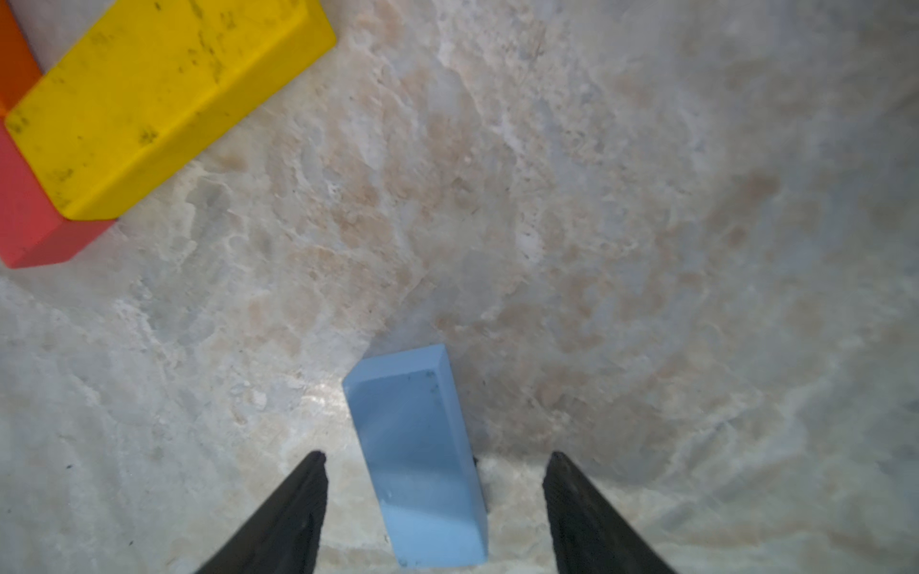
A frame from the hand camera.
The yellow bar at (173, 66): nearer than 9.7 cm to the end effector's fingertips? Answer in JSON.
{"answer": false}

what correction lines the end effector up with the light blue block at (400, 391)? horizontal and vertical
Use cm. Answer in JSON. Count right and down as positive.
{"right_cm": -1.1, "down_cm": -2.4}

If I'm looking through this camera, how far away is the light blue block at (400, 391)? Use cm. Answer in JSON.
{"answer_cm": 8.8}

